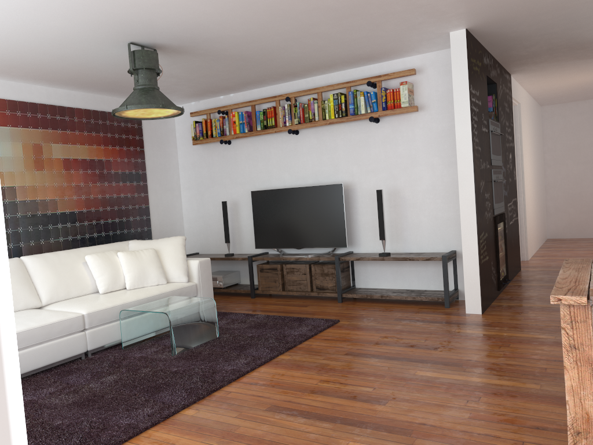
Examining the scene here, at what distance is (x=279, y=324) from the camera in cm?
468

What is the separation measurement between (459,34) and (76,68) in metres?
3.49

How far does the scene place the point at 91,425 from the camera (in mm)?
2778

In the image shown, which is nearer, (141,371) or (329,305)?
(141,371)

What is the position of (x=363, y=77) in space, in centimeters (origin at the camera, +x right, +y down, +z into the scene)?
(73, -156, 554)

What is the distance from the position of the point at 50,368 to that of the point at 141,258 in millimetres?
1370

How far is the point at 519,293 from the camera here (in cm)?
530

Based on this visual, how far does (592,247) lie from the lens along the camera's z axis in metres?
8.18

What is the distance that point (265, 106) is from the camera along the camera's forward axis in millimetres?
6217

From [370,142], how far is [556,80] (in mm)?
3428

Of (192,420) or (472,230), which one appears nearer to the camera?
(192,420)

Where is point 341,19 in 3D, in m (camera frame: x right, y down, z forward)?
(0.35, -1.57, 3.98)

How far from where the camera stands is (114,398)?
10.3ft

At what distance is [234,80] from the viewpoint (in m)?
5.75

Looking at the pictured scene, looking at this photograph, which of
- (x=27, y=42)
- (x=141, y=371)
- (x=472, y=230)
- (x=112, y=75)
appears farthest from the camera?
(x=112, y=75)

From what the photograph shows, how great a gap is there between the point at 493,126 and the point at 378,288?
6.82 ft

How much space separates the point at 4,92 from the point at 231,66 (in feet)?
7.29

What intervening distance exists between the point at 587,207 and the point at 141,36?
28.1 ft

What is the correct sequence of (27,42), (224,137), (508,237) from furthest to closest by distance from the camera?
(224,137) > (508,237) > (27,42)

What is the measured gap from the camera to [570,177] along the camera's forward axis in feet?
31.2

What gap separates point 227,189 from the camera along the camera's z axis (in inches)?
261

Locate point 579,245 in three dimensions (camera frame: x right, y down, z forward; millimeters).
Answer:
(4685, 388, 8488)
